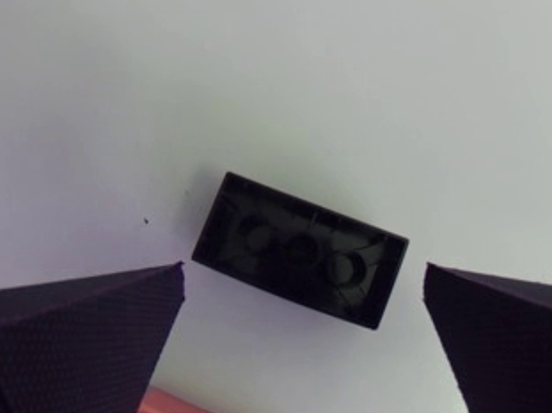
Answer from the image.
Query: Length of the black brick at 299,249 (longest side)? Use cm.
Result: 6.4
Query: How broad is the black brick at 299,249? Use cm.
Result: 3.2
